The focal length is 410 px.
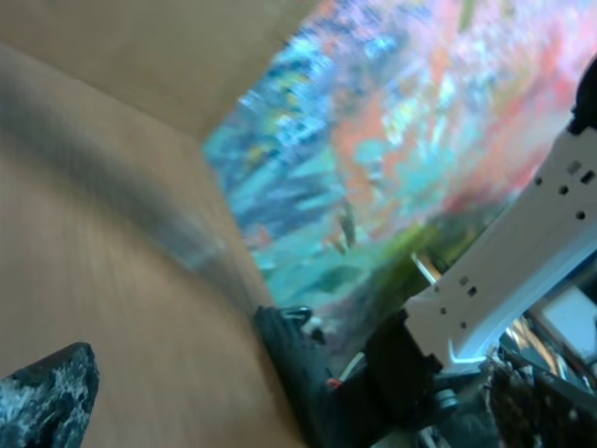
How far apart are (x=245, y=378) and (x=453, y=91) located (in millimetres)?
896

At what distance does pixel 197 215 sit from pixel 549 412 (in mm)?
520

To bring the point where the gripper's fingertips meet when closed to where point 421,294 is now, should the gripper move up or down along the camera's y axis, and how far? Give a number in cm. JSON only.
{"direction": "down", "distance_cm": 2.4}

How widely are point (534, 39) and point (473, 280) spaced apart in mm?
978

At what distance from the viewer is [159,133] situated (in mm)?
660

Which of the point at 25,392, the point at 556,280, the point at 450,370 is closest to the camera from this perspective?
the point at 25,392

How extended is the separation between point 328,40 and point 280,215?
0.458m

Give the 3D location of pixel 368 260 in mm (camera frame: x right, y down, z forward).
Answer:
(254, 133, 1465)

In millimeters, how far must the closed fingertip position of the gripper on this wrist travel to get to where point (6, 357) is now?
252

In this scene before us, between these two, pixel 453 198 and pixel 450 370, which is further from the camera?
pixel 453 198

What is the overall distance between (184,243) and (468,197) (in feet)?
4.034

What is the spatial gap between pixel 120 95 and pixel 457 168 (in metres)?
1.016

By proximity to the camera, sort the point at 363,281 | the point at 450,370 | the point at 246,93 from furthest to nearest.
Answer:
the point at 363,281 → the point at 246,93 → the point at 450,370

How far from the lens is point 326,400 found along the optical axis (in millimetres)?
403

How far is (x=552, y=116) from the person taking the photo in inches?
51.83

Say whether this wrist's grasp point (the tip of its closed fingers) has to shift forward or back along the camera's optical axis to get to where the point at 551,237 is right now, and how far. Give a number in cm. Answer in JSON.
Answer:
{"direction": "forward", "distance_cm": 15.8}

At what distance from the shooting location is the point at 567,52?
3.605 ft

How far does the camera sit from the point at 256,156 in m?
0.882

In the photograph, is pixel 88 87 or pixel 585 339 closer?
pixel 88 87

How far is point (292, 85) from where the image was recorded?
0.792 m

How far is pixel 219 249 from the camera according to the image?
539mm

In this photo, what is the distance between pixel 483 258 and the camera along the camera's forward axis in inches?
11.38

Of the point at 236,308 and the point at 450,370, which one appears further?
the point at 236,308

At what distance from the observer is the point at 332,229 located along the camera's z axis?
4.006ft

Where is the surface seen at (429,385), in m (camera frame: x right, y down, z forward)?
(0.102, 0.125, 0.311)

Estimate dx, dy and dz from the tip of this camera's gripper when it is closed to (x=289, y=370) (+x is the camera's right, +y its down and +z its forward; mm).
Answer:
(-9, 122, 335)

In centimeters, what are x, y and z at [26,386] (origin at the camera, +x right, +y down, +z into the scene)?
(-4.8, 2.9, 7.1)
